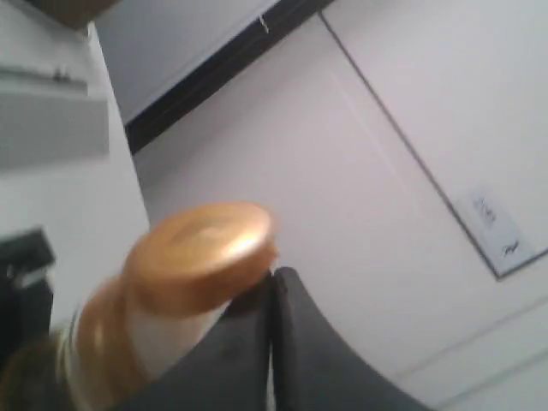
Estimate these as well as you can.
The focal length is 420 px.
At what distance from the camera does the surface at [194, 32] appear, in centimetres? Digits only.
118.6

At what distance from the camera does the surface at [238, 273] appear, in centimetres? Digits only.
9.8

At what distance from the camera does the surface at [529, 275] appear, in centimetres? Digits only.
76.8

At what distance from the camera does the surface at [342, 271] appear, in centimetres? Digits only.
91.7

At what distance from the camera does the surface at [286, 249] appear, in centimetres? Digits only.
99.3

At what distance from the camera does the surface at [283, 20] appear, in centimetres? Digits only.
117.3

